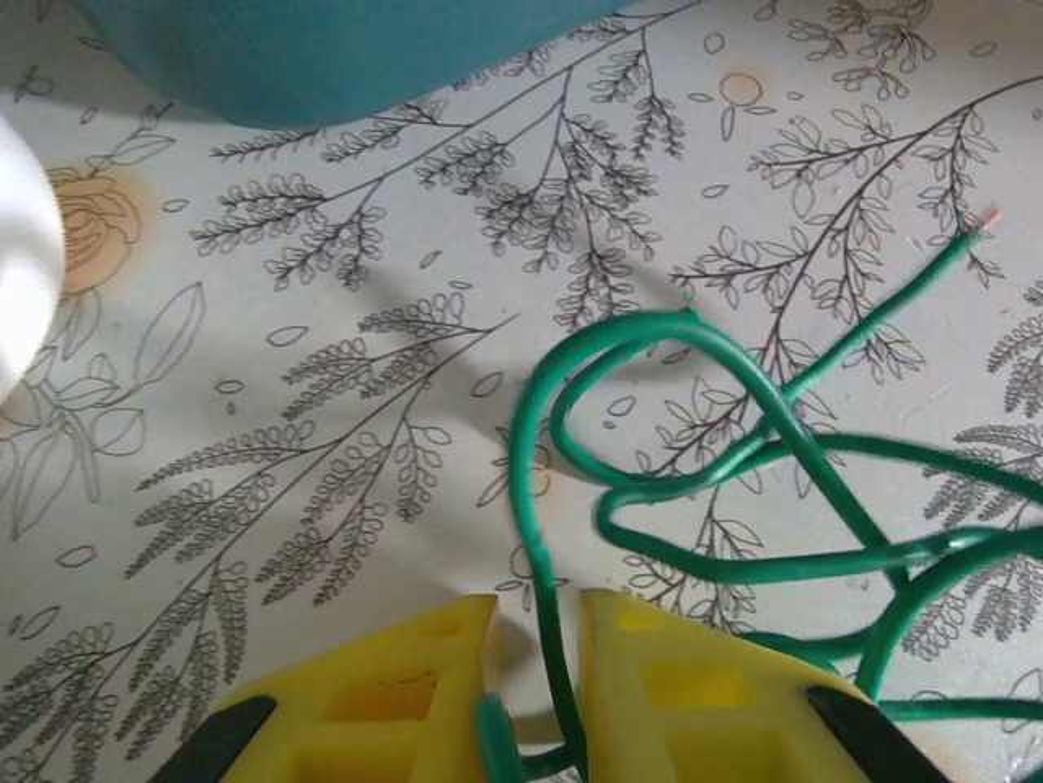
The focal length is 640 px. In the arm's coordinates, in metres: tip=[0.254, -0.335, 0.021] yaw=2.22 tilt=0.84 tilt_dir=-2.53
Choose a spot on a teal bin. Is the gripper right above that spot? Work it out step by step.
Teal bin: at (258, 64)
Going straight down, the gripper lands at: (538, 626)
Offset right in the image ≈ -0.045 m
Offset up in the image ≈ 0.084 m
Image right, in the arm's axes = (cos(yaw), sin(yaw)) = (cos(2.22), sin(2.22)) = (-0.605, 0.797)
Image up, in the arm's axes = (-sin(yaw), cos(yaw)) = (-0.797, -0.605)
Move = offset right × image right + offset up × image up = -0.045 × (-0.605, 0.797) + 0.084 × (-0.797, -0.605) = (-0.040, -0.087) m
New position = tip + move = (0.254, -0.335) + (-0.040, -0.087) = (0.214, -0.422) m
Distance to move = √((-0.040)² + (-0.087)²) = 0.096 m
Lined up (within 0.02 m)? 0.096 ≥ 0.02, so no
